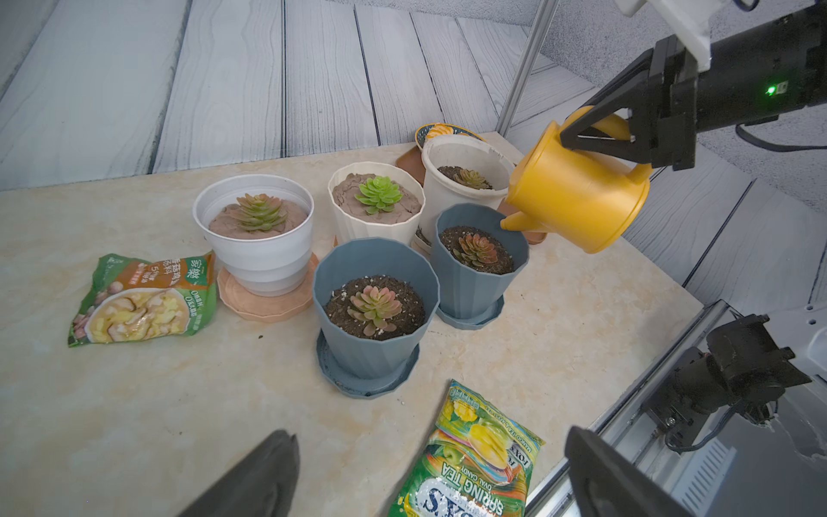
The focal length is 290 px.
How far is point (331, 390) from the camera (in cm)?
35.8
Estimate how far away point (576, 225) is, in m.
0.31
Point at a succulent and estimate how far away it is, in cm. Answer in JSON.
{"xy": [377, 304], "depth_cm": 33.5}
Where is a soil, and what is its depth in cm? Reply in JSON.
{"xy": [409, 320], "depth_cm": 34.2}
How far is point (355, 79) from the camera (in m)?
0.62
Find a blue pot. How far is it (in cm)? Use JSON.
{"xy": [363, 257], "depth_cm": 36.0}
